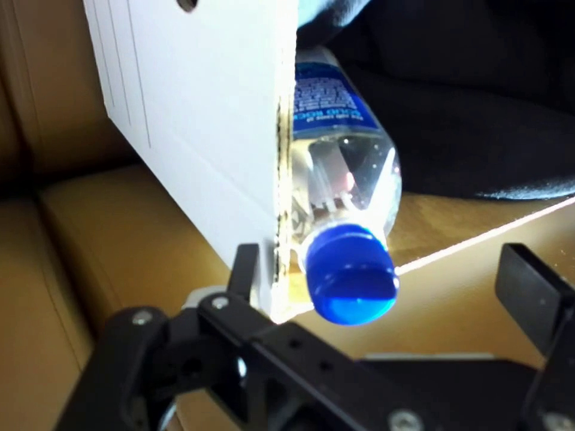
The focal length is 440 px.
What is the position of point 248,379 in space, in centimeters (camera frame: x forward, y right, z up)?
(9.7, -0.8, -3.6)

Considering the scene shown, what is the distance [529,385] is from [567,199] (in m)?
0.23

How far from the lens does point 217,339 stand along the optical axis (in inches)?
4.28

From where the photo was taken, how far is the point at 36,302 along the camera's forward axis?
23.3cm

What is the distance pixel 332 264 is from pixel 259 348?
0.06 meters

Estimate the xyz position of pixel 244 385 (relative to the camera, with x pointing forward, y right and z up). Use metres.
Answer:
(0.101, -0.010, -0.039)

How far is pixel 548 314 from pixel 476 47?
7.24 inches

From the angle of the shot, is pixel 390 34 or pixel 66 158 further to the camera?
pixel 66 158

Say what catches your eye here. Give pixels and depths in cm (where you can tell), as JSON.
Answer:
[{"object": "bottle", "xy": [344, 174], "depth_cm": 17.4}, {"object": "box", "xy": [200, 90]}]

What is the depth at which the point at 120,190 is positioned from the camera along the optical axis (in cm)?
33.9

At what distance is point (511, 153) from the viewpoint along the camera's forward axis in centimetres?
25.3

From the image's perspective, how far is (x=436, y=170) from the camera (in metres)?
0.27

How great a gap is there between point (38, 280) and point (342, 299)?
187 millimetres

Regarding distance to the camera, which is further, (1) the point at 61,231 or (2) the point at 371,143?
(1) the point at 61,231

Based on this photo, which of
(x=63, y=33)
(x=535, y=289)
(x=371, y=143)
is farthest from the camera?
(x=63, y=33)

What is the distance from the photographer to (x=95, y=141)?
0.35 meters

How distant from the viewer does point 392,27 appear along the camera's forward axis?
253 millimetres

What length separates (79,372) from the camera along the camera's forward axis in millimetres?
204
